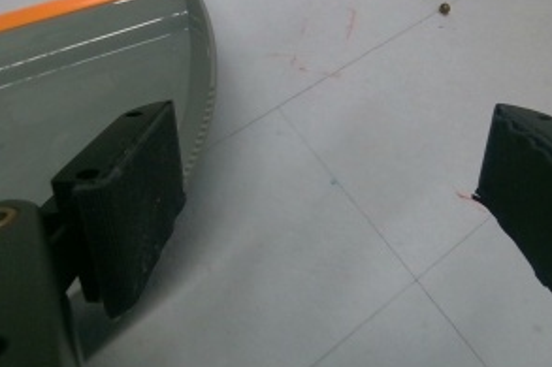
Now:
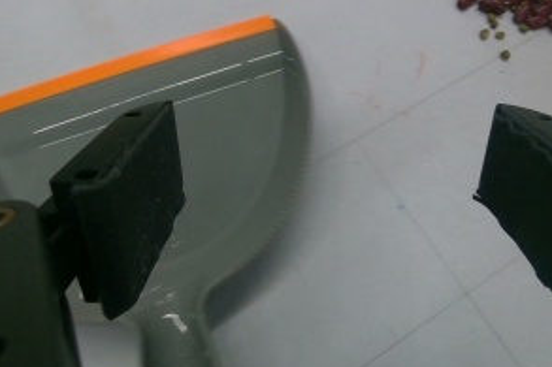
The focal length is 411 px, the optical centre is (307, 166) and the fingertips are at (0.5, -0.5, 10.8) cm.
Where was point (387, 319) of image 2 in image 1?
[322, 317]
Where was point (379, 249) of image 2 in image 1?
[310, 234]
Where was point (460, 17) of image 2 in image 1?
out of view
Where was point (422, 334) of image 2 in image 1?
[368, 331]
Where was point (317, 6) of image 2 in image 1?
out of view
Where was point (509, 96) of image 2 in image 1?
[452, 53]
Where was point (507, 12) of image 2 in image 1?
out of view
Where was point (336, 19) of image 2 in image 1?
out of view
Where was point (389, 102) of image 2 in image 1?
[316, 63]
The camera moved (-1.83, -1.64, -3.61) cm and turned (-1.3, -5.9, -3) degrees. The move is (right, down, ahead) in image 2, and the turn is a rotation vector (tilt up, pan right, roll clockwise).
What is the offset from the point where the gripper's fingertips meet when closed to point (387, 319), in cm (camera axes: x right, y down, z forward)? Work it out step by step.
Same point in image 1: (322, 317)
Lens distortion: small
Corrected for the turn = (322, 317) rotated by (1.3, 5.9, 3) degrees = (357, 309)
Disparity in x = 357 - 387 = -30 px
Pixels from centre = 357 - 307 = 50 px
Depth = (focal length · move right - pixels from centre · move ahead) / disparity = (411 · (-1.83) - 50 · (-3.61)) / (-30) = (-752.13 - (-180.5)) / (-30) = -571.63 / (-30) = 19.1 cm
Right of the camera = (x - centre x) · depth / focal length = (387 - 307) · 19.1 / 411 = 3.7 cm
Down from the camera = (y - centre y) · depth / focal length = (319 - 166) · 19.1 / 411 = 7.1 cm
From the fingertips = (right, down, depth) - fingertips = (3.7, 7.1, 19.1) - (0.5, -0.5, 10.8) = (3.2, 7.6, 8.3) cm
If I closed now, would that point be between the fingertips? no
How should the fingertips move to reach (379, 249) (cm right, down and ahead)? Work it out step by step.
Same point in image 1: (310, 234)
Lens distortion: small
Corrected for the turn = (310, 234) rotated by (1.3, 5.9, 3) degrees = (349, 226)
Disparity in x = 349 - 379 = -30 px
Pixels from centre = 349 - 307 = 42 px
Depth = (focal length · move right - pixels from centre · move ahead) / disparity = (411 · (-1.83) - 42 · (-3.61)) / (-30) = (-752.13 - (-151.62)) / (-30) = -600.51 / (-30) = 20.0 cm
Right of the camera = (x - centre x) · depth / focal length = (379 - 307) · 20.0 / 411 = 3.5 cm
Down from the camera = (y - centre y) · depth / focal length = (249 - 166) · 20.0 / 411 = 4.0 cm
From the fingertips = (right, down, depth) - fingertips = (3.5, 4.0, 20.0) - (0.5, -0.5, 10.8) = (3.0, 4.5, 9.2) cm
If I closed now, would that point be between the fingertips? no
